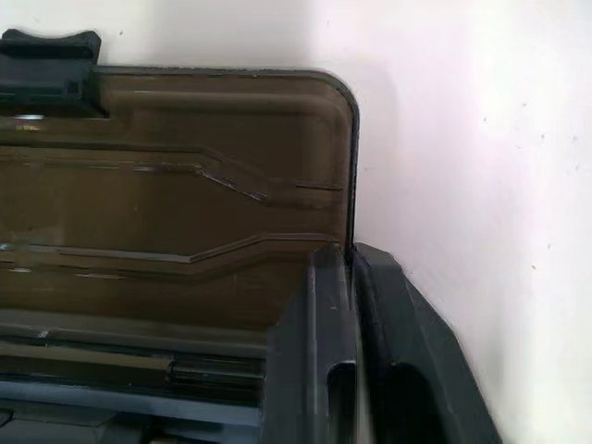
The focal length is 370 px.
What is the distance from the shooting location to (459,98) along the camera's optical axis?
0.112 m

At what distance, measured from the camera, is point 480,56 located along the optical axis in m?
0.113

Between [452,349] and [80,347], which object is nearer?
[452,349]

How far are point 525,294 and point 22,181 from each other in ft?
0.510

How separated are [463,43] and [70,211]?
132 mm

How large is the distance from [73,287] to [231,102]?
0.072 m

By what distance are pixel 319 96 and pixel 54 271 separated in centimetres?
9.3

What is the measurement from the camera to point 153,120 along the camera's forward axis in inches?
4.27

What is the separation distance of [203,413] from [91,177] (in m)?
0.075

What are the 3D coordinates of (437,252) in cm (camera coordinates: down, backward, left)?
(0.9, -10.8, -4.3)

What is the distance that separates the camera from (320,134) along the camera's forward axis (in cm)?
10.1

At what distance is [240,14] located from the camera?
122 millimetres

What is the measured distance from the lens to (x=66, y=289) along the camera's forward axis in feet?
0.352

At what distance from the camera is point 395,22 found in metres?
0.116

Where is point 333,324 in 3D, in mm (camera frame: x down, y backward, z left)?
(18, -64, -7)

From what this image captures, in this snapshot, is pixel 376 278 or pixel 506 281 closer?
pixel 376 278

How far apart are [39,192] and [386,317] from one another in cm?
10.9

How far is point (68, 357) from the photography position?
0.093 meters

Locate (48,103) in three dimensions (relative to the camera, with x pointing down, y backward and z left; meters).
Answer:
(-0.035, -0.108, 0.073)

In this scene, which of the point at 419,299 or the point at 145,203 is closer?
the point at 419,299

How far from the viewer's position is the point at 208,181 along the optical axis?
4.15 inches
